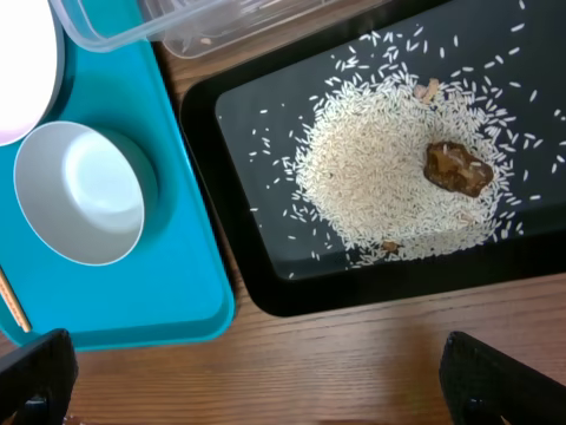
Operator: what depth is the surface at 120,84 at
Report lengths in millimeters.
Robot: approximately 304 millimeters
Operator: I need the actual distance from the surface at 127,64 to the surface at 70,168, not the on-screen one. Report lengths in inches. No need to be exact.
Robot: approximately 4 inches
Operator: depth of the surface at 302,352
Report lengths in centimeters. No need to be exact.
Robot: approximately 36 centimeters
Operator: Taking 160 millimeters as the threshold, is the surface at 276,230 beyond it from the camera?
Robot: yes
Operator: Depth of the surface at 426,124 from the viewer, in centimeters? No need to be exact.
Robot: approximately 27 centimeters
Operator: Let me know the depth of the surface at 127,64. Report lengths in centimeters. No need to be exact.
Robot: approximately 30 centimeters
